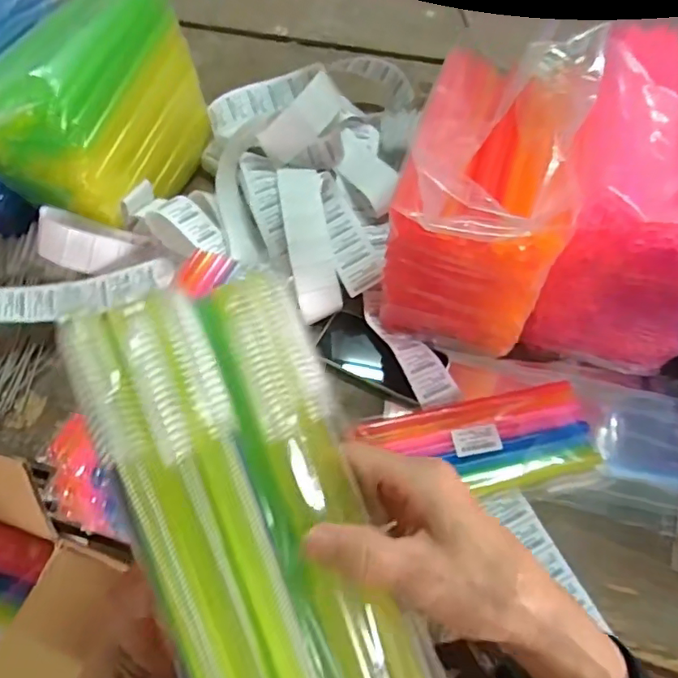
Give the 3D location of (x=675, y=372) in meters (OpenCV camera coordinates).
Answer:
(0.374, 0.037, 0.610)

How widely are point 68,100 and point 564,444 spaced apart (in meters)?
0.658

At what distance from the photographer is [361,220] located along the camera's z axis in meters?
0.722

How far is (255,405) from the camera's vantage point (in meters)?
0.245

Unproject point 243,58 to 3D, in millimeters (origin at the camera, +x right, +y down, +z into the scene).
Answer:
(-179, -527, 1031)

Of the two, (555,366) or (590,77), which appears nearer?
(590,77)

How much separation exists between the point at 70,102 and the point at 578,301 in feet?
1.935

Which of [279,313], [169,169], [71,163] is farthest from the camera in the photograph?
[169,169]

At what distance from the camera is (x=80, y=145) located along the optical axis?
63.4cm

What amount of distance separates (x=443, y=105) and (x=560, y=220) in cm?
20.1

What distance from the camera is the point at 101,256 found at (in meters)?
0.696

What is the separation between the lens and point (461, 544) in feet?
0.776

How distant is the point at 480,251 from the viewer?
51.1 centimetres

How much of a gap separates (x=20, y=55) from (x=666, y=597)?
0.897m

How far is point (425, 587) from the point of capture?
22.7cm

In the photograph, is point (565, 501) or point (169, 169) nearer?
point (565, 501)

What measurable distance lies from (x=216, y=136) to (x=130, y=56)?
0.159 metres

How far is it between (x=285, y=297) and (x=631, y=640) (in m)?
0.497

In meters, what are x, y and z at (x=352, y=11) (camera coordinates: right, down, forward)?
(0.025, -0.622, 1.042)

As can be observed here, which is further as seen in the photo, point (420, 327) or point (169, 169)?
point (169, 169)

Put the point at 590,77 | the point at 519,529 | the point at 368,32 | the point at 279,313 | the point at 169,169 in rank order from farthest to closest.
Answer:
the point at 368,32 → the point at 169,169 → the point at 519,529 → the point at 590,77 → the point at 279,313

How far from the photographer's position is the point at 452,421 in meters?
0.609

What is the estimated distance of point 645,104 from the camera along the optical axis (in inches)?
19.98
